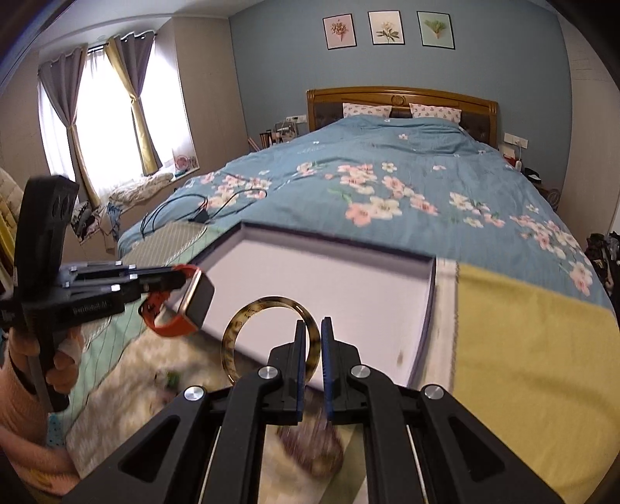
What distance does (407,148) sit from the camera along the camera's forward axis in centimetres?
112.8

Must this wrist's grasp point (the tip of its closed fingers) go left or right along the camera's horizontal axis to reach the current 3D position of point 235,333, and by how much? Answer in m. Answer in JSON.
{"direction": "left", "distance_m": 0.048}

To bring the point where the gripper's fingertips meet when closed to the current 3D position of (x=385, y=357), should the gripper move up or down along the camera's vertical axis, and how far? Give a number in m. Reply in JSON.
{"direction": "down", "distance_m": 0.045}

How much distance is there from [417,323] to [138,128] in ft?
9.149

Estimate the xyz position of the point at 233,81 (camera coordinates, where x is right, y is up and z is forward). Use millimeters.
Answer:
(-942, 2251, 2090)

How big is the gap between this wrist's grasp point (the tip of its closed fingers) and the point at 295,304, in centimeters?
2.7

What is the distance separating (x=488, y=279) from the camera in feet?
0.785

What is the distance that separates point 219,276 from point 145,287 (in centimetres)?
16.1

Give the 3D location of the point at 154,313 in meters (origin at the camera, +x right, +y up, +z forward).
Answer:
(-0.128, -0.036, 0.161)

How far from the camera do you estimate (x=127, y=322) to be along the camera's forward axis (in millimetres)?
260

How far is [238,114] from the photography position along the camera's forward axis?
2.375m

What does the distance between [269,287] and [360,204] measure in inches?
14.23

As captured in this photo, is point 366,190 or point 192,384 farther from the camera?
point 366,190

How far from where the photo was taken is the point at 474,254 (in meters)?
0.404

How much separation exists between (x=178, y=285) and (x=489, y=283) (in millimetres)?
342

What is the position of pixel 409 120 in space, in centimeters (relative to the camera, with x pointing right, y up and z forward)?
(77.1, 116.3, 149.8)

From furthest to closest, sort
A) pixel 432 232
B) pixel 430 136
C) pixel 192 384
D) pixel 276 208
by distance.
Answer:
pixel 430 136 → pixel 276 208 → pixel 432 232 → pixel 192 384

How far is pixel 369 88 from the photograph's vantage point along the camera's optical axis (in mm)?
1660

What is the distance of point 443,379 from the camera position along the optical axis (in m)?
0.172

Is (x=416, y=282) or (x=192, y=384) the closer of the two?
(x=192, y=384)

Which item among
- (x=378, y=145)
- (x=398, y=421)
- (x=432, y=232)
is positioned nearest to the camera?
(x=398, y=421)

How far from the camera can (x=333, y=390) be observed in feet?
0.235

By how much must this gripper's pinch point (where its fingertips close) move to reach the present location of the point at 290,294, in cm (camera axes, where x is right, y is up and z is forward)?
(-2.6, 0.6, 14.8)

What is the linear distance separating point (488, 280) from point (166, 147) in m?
2.890

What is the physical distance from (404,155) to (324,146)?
1.334 feet

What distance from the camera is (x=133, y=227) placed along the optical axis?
0.875 meters
